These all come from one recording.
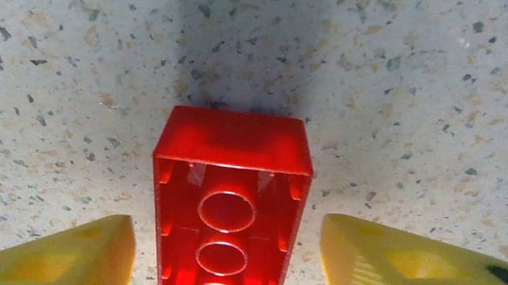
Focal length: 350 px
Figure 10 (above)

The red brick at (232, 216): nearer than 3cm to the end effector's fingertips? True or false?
True.

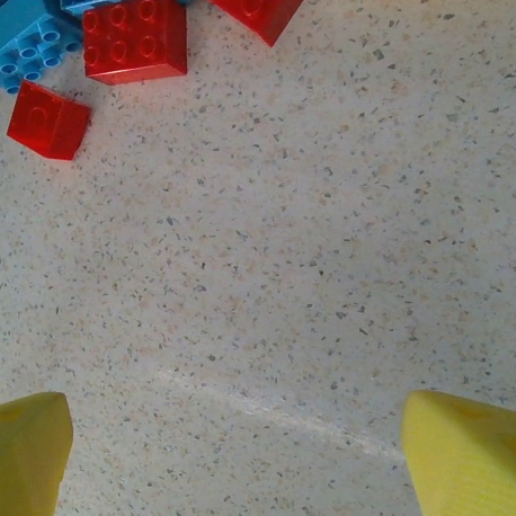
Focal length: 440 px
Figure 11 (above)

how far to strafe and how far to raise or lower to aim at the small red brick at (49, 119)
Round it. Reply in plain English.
Before approaching the small red brick at (49, 119), the arm must first move 9cm left and 3cm up.

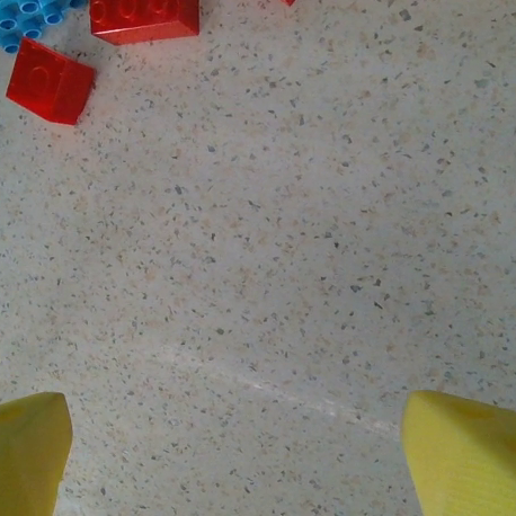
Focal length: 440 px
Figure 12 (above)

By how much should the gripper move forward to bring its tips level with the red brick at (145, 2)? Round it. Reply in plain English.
The forward offset of the red brick at (145, 2) from the gripper's fingertips along the gripper's pointing direction is 15cm.

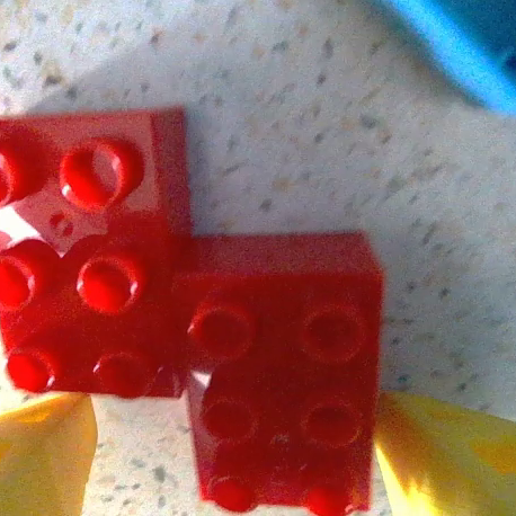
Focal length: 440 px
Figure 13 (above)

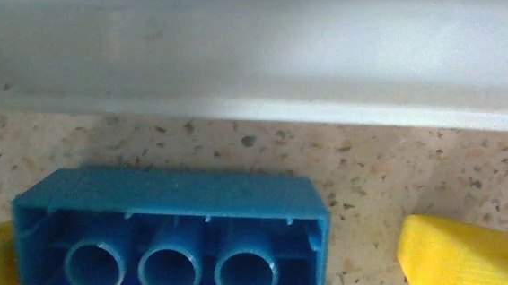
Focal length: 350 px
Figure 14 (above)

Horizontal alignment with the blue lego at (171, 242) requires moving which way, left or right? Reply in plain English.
To bring the tool in line with the blue lego at (171, 242), nudge it left.

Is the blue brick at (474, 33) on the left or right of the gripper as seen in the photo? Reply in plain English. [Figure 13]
To grasp the blue brick at (474, 33), the jaws have to slide right.

